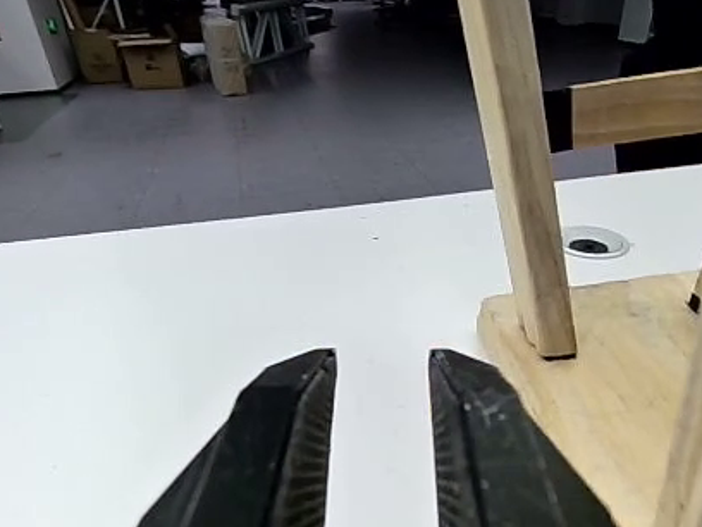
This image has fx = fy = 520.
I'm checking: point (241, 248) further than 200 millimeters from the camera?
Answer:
Yep
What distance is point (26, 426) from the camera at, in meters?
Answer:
0.27
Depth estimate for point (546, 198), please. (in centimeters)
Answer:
24
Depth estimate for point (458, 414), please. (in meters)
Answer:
0.07
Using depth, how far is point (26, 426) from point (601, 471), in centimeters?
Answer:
27
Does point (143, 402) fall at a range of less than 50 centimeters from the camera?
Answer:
Yep
